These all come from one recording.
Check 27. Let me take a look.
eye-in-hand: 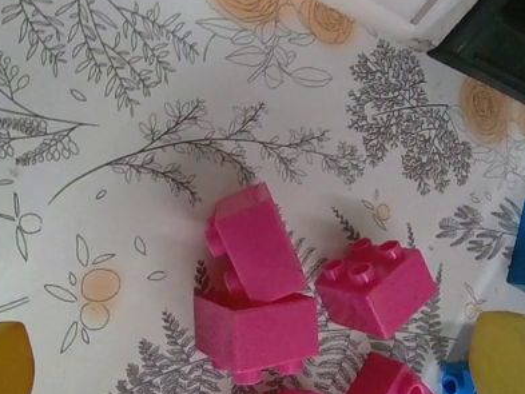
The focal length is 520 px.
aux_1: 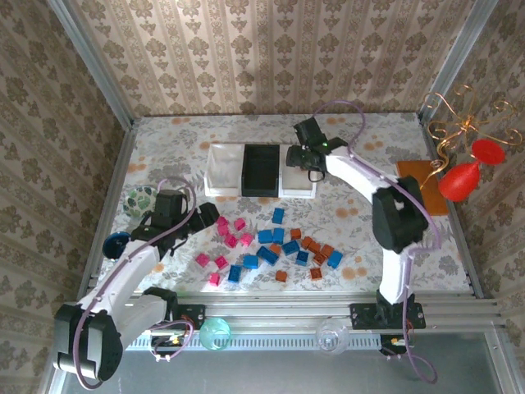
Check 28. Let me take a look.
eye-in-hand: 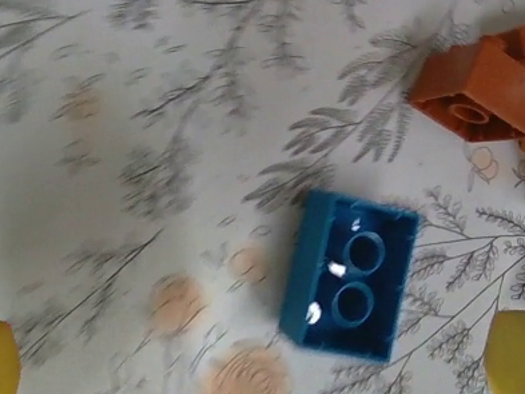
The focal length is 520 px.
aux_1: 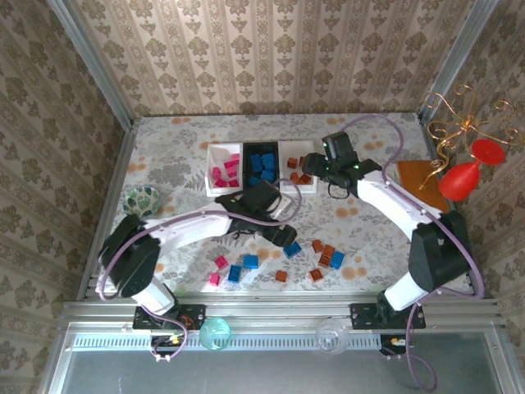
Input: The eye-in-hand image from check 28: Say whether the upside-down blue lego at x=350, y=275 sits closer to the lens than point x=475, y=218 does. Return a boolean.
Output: true
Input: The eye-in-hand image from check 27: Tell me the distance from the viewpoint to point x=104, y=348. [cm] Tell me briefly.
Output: Seen from the camera, point x=104, y=348 lies at a depth of 17.3 centimetres.
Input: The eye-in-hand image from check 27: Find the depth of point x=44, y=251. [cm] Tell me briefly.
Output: The range from the camera to point x=44, y=251 is 16.3 centimetres.
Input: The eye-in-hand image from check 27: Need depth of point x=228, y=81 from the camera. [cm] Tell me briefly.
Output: The camera is separated from point x=228, y=81 by 19.6 centimetres.
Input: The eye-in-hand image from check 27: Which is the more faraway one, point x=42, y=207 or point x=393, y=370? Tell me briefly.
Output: Comparing point x=393, y=370 and point x=42, y=207, the more distant object is point x=393, y=370.
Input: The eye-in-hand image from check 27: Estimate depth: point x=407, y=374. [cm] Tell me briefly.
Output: The camera is separated from point x=407, y=374 by 21.5 centimetres.
